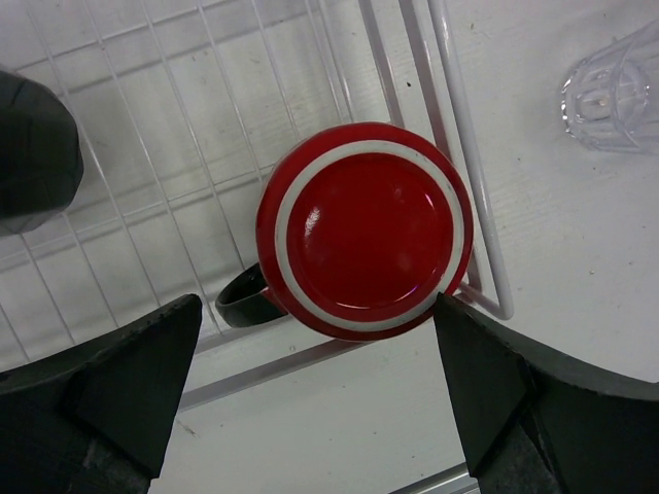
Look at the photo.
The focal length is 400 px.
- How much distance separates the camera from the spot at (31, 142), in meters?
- 0.167 m
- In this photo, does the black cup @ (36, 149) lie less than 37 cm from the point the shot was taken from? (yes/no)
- yes
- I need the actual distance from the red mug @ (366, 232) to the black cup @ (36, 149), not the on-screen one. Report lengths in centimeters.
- 14.6 cm
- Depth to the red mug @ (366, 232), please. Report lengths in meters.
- 0.143 m
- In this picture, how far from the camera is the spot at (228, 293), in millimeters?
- 201 mm
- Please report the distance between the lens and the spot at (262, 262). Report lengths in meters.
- 0.144 m
